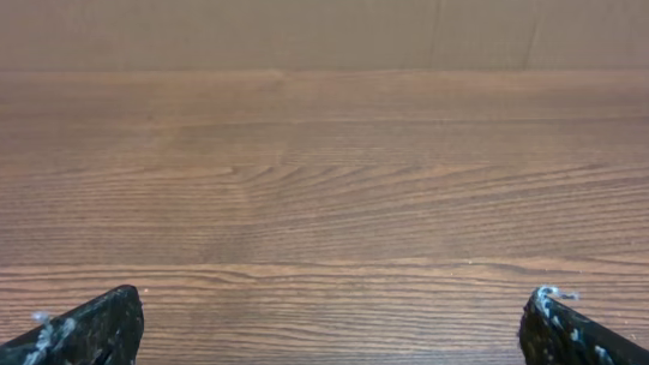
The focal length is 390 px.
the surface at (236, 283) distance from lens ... 0.275 m
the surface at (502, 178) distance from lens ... 0.366 m
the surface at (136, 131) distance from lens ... 0.446 m
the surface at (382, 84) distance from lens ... 0.538 m
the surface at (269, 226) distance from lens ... 0.319 m
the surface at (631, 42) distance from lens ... 0.560 m
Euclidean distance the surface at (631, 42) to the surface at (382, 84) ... 0.390 m
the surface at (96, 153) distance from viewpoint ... 0.411 m
